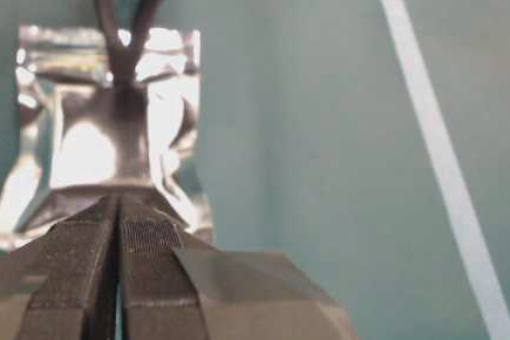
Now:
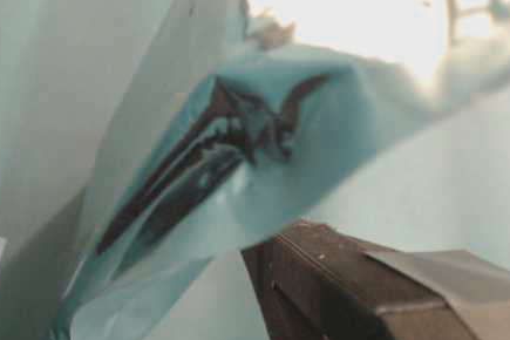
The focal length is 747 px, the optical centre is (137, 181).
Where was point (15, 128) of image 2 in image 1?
[37, 139]
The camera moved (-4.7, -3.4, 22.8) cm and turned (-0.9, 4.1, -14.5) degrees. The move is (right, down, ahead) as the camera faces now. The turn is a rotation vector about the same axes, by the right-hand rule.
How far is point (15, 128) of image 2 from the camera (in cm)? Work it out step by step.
In image 1: (37, 139)
Lens distortion: small
With the camera's turn undone = (37, 139) rotated by (0.9, -4.1, 14.5) degrees = (-2, 96)
Parallax in y = 96 - 128 = -32 px
Pixels from centre = 96 - 181 = -85 px
Depth = (focal length * move down - pixels from centre * move ahead) / parallax = (747 * (-3.4) - (-85) * 22.8) / (-32) = (-2539.8 - (-1938)) / (-32) = -601.8 / (-32) = 18.8 cm
